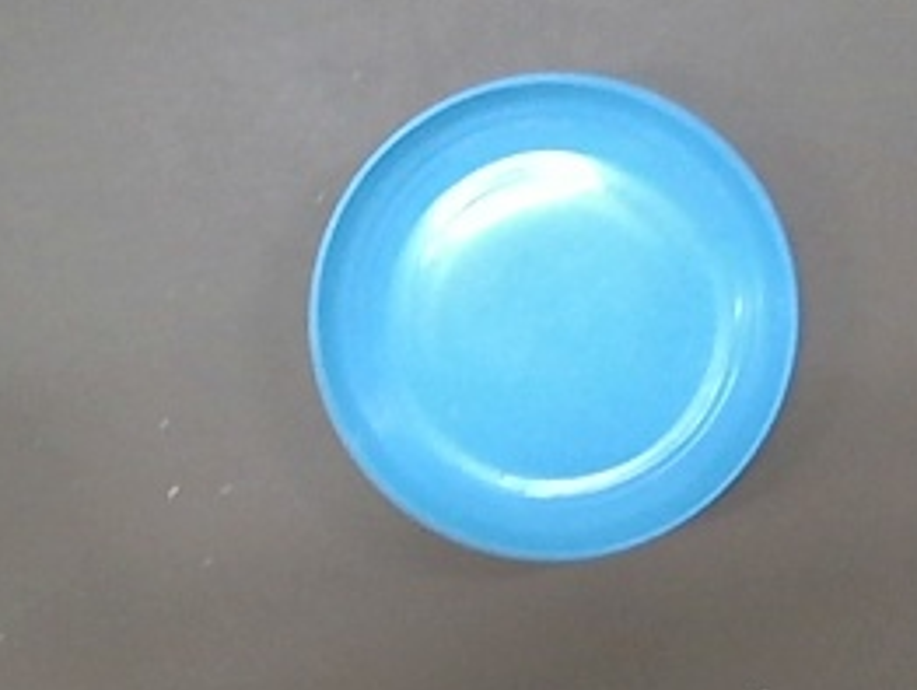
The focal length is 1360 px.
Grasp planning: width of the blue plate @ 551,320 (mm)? Approximately 198 millimeters.
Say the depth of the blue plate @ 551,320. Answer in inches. Approximately 22.3 inches.
